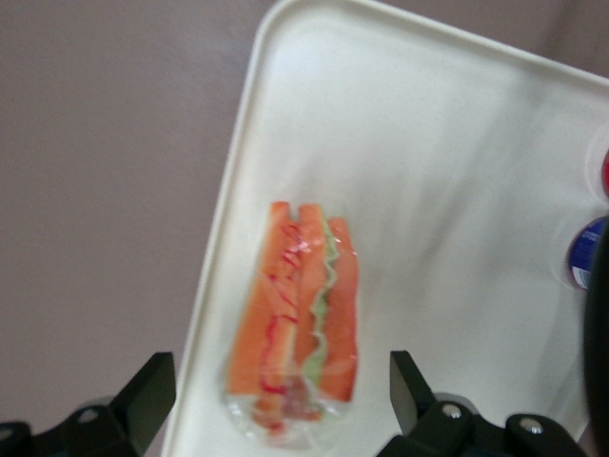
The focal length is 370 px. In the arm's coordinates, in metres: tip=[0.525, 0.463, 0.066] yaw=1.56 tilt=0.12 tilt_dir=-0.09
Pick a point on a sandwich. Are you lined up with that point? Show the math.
Sandwich: pixel (300, 314)
Going straight down, the gripper lands at: (285, 355)
Offset right in the image: about 0.007 m
Offset up in the image: about 0.020 m
Image right, in the arm's axes = (cos(yaw), sin(yaw)) = (cos(1.56), sin(1.56)) = (0.011, 1.000)
Image up, in the arm's axes = (-sin(yaw), cos(yaw)) = (-1.000, 0.011)
Move = offset right * image right + offset up * image up = 0.007 * (0.011, 1.000) + 0.020 * (-1.000, 0.011) = (-0.020, 0.007) m
New position = tip + move = (0.525, 0.463) + (-0.020, 0.007) = (0.505, 0.470) m
Distance to move = sqrt((-0.020)^2 + 0.007^2) = 0.021 m
Lined up (within 0.02 m)? 0.021 >= 0.02, so no
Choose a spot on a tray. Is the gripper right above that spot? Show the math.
Tray: pixel (457, 190)
Going straight down, the gripper lands at: (285, 355)
Offset right in the image: about 0.096 m
Offset up in the image: about 0.057 m
Image right, in the arm's axes = (cos(yaw), sin(yaw)) = (cos(1.56), sin(1.56)) = (0.011, 1.000)
Image up, in the arm's axes = (-sin(yaw), cos(yaw)) = (-1.000, 0.011)
Move = offset right * image right + offset up * image up = 0.096 * (0.011, 1.000) + 0.057 * (-1.000, 0.011) = (-0.056, 0.097) m
New position = tip + move = (0.525, 0.463) + (-0.056, 0.097) = (0.469, 0.560) m
Distance to move = sqrt((-0.056)^2 + 0.097^2) = 0.112 m
Lined up (within 0.02 m)? 0.112 >= 0.02, so no
